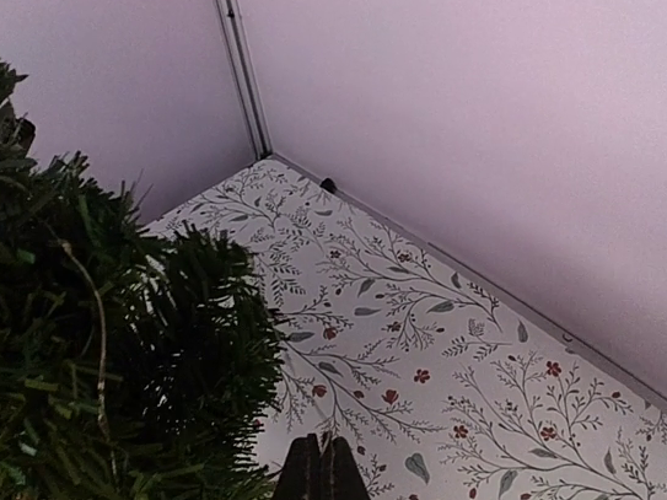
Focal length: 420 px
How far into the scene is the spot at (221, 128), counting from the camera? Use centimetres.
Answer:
Close to 74.7 cm.
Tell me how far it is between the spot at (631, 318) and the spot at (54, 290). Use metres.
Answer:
Estimated: 0.467 m.
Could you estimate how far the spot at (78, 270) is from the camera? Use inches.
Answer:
Somewhere near 3.7 in.
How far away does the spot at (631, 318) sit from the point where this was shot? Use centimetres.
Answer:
Roughly 35.5 cm.
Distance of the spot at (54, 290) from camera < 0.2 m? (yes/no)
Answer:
Yes
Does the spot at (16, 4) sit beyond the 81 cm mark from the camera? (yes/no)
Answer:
No
